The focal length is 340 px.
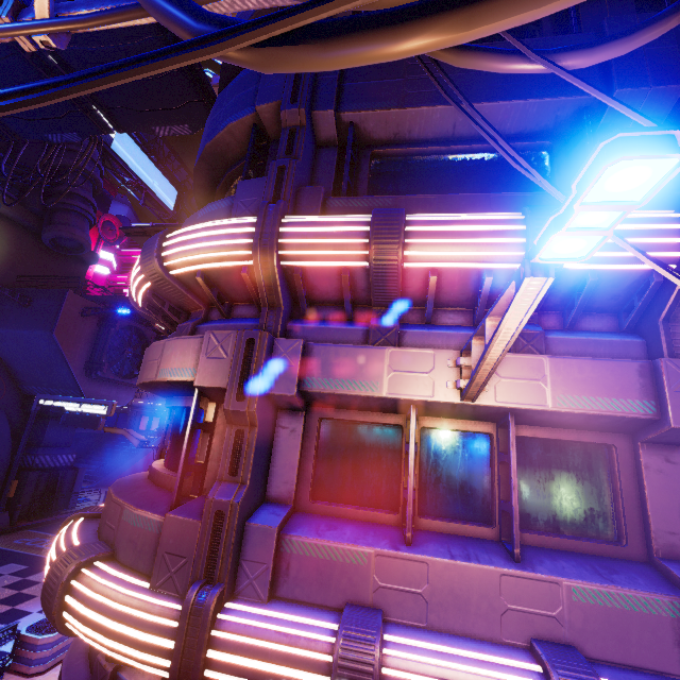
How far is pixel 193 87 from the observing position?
974cm

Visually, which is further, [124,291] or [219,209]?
[124,291]

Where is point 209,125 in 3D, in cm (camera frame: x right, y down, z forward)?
(-263, -432, 686)

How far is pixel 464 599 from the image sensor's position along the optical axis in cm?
353

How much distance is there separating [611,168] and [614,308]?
163 inches

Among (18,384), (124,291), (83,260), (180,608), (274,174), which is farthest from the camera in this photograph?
(124,291)

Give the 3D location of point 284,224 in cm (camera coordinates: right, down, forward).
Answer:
(-75, -156, 460)

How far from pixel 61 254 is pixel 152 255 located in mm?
26550

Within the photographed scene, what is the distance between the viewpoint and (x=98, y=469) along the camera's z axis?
34.4 m

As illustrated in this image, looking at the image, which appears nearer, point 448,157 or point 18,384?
point 448,157

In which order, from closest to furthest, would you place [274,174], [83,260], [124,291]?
[274,174], [83,260], [124,291]

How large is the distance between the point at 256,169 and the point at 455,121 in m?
3.50

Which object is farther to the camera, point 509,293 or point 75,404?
point 75,404

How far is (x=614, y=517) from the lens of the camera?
4.12 meters

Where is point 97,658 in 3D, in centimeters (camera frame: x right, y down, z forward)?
(-325, 426, 455)

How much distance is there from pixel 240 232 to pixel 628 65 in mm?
6118

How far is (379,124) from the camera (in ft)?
19.1

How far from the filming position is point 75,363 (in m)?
20.9

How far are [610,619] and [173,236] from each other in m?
7.01

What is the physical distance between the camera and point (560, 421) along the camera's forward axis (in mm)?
4137

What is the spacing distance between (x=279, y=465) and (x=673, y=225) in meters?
5.45

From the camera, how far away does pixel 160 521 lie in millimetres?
4148

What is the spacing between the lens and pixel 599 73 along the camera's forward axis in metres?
5.15
